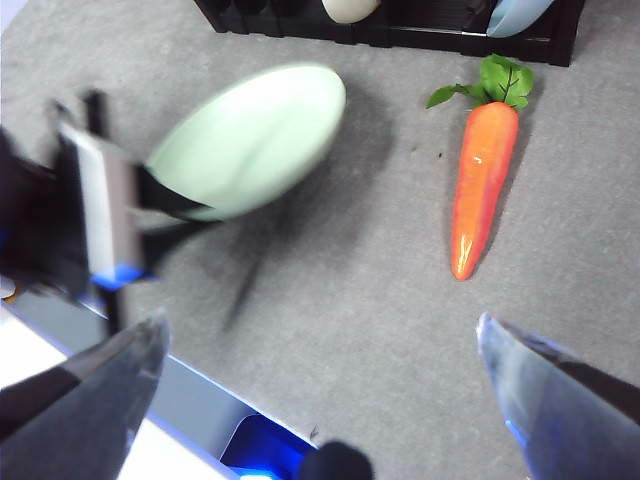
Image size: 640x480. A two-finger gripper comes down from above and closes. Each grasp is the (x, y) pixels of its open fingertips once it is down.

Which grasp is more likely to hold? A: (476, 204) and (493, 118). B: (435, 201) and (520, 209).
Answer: B

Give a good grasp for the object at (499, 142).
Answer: [[443, 193], [515, 202]]

